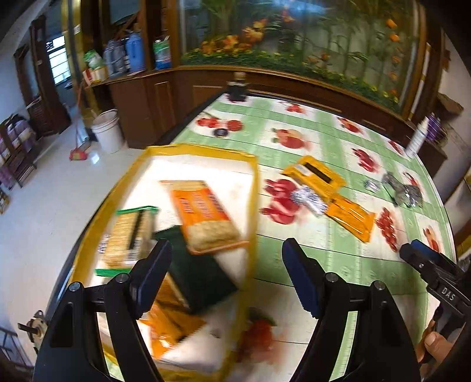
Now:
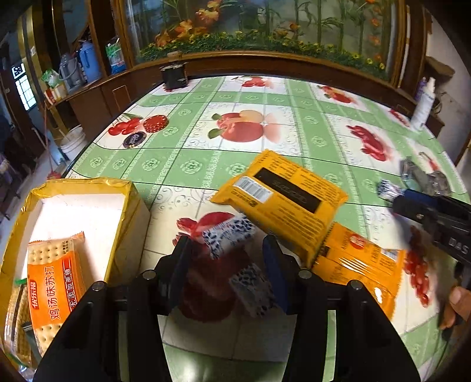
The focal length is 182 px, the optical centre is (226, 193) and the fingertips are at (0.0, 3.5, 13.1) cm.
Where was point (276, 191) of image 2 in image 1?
[313, 173]
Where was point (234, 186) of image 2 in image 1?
[293, 167]
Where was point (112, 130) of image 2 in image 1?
[199, 122]
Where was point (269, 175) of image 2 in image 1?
[309, 166]
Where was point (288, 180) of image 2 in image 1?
[319, 169]
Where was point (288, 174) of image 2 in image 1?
[318, 167]
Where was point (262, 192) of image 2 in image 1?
[307, 171]
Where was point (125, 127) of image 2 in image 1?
[209, 122]
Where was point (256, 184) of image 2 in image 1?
[304, 168]
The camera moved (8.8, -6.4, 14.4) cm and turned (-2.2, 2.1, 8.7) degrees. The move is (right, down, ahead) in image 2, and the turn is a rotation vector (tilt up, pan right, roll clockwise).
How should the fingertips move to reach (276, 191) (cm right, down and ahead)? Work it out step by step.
Same point in image 1: (313, 173)
Lens distortion: too large to triangulate
Depth ≈ 13.8 cm
Right of the camera = (x - centre x) * depth / focal length = (276 - 226) * 13.8 / 182 = 3.8 cm
Down from the camera = (y - centre y) * depth / focal length = (191 - 193) * 13.8 / 182 = -0.2 cm
From the fingertips = (right, down, depth) - fingertips = (3.8, -0.2, 13.8) - (0.0, 3.5, 13.1) = (3.8, -3.7, 0.7) cm
Would closing now pinch that exact spot? no
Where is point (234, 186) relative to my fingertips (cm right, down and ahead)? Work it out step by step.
Same point in image 1: (293, 167)
Lens distortion: too large to triangulate
Depth ≈ 14.5 cm
Right of the camera = (x - centre x) * depth / focal length = (234 - 226) * 14.5 / 182 = 0.6 cm
Down from the camera = (y - centre y) * depth / focal length = (186 - 193) * 14.5 / 182 = -0.6 cm
From the fingertips = (right, down, depth) - fingertips = (0.6, -0.6, 14.5) - (0.0, 3.5, 13.1) = (0.6, -4.1, 1.4) cm
Would closing now pinch that exact spot? no
